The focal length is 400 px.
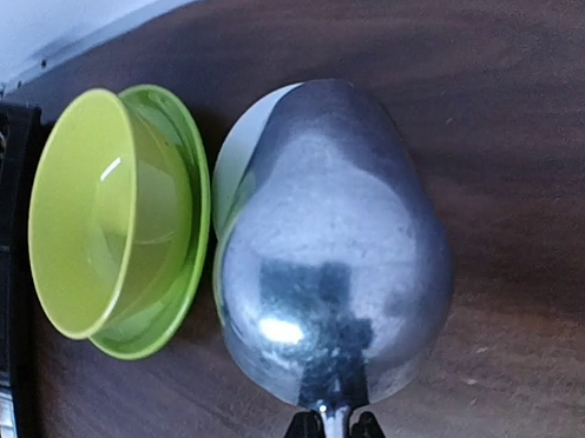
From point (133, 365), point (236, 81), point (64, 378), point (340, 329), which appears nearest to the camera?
point (340, 329)

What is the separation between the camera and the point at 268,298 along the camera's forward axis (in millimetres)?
74

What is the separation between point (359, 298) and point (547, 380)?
0.292 ft

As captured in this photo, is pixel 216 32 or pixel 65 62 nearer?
pixel 216 32

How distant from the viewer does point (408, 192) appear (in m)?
0.081

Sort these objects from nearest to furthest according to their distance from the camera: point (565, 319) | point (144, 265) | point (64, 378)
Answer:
1. point (565, 319)
2. point (144, 265)
3. point (64, 378)

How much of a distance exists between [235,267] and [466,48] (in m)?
0.118

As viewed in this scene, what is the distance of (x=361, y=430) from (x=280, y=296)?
0.112ft

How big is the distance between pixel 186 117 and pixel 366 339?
0.144 meters

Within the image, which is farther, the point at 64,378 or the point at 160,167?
the point at 64,378

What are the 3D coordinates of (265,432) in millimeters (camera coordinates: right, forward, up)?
(-14, 164, -97)

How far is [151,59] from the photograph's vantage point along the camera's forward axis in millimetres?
239

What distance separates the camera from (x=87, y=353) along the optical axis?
0.250 meters

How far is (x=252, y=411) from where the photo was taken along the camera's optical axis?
0.168m

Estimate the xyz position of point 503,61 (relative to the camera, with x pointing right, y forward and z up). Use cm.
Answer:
(7.5, 12.3, 5.8)

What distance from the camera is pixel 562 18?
4.36 inches

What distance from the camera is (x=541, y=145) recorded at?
0.376 ft

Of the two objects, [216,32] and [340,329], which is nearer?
[340,329]

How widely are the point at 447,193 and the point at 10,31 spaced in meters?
0.452

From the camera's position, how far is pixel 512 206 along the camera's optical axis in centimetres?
11.9

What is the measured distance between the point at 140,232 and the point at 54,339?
21.4 centimetres

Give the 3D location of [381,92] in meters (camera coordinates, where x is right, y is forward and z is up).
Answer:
(0.034, 0.149, 0.050)

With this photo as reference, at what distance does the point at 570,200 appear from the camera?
108mm
